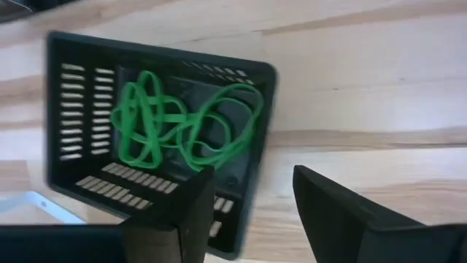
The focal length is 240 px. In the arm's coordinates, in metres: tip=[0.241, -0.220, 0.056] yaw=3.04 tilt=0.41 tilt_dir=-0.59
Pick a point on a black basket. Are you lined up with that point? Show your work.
Black basket: pixel (93, 63)
Going straight down, the gripper lands at: (282, 145)
Gap right in the picture: about -0.147 m
Gap up in the picture: about 0.062 m
Picture right, in the arm's axes = (cos(yaw), sin(yaw)) = (cos(3.04), sin(3.04)) = (-0.995, 0.101)
Picture up, in the arm's axes = (-sin(yaw), cos(yaw)) = (-0.101, -0.995)
Move = gap right * picture right + gap up * picture up = -0.147 * (-0.995, 0.101) + 0.062 * (-0.101, -0.995) = (0.140, -0.077) m
Goal = tip + move = (0.241, -0.220) + (0.140, -0.077) = (0.381, -0.297) m
Distance to move = sqrt(0.140^2 + (-0.077)^2) = 0.160 m
Lined up (within 0.02 m)? 0.160 >= 0.02, so no
